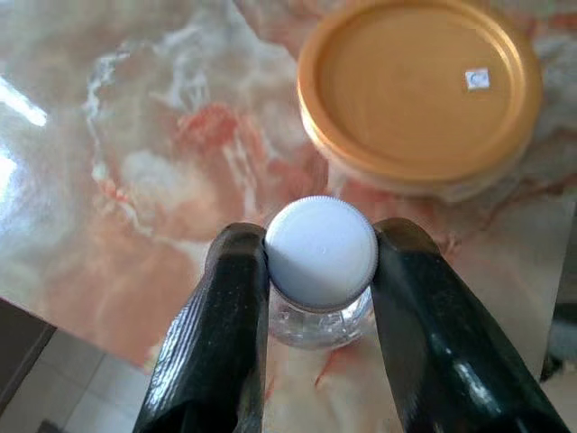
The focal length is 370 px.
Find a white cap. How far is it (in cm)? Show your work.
Pixel: (319, 241)
Endpoints: (314, 197), (330, 309)
Size in pixels = √((330 - 314)² + (309 - 197)²) = 113 px
Actual size ≈ 2.8 cm
Distance from the camera = focal length · actual size / size in pixels = 370 · 2.8 / 113 = 9.2 cm
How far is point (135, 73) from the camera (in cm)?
27.9
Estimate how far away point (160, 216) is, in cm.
24.0
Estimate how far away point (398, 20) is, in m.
0.210
